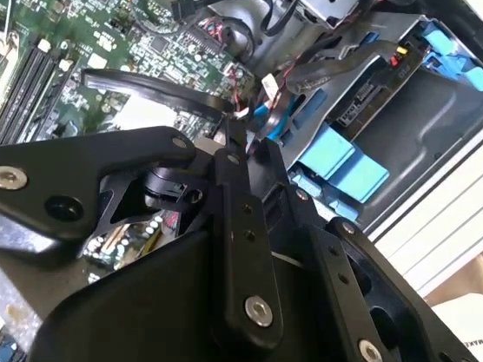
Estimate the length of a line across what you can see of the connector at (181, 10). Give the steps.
Real span ~ 2.0 cm
Edges: (172, 13), (196, 6)
Span in pixels = sqrt((196 - 172)**2 + (13 - 6)**2) = 25 px
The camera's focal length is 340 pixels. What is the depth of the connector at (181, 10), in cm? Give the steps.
Distance from the camera = focal length * real span / span in pixels = 340 * 2.0 / 25 = 27.2 cm
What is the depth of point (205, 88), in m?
0.317
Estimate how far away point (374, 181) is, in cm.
21.1
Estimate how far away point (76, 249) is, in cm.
6.5
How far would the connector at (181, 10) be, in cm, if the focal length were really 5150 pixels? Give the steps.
Distance from the camera = focal length * real span / span in pixels = 5150 * 2.0 / 25 = 412.0 cm
